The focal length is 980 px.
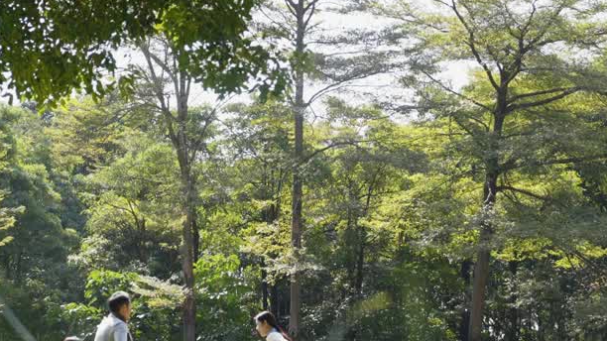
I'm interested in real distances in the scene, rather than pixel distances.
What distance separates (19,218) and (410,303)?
16.8m

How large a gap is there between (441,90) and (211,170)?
21.5 ft

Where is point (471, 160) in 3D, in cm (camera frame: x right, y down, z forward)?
(414, -24, 2499)

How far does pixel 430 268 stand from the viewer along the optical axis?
1335 inches

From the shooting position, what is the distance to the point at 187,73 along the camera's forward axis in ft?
36.9

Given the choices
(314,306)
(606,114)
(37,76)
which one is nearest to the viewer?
(37,76)

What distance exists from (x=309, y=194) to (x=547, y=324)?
965cm

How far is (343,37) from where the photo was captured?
26612mm

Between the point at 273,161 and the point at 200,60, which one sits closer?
the point at 200,60

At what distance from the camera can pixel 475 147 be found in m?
24.2

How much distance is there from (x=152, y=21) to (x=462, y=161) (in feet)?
51.8

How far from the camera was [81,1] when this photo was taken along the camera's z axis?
10.1m

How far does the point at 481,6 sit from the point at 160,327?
14.6 m

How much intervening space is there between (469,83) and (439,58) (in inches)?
62.3

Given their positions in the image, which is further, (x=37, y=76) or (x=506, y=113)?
(x=506, y=113)

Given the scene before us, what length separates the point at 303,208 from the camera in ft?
101

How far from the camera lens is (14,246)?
39.3 metres

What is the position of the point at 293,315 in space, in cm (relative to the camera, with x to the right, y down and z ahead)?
(-29, 409, 2748)

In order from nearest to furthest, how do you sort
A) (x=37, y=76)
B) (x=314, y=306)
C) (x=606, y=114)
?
1. (x=37, y=76)
2. (x=606, y=114)
3. (x=314, y=306)

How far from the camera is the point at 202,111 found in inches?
1106

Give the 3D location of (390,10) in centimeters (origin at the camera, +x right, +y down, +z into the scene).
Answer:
(217, -405, 2558)

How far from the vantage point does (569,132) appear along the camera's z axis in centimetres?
2394

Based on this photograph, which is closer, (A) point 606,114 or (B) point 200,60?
(B) point 200,60
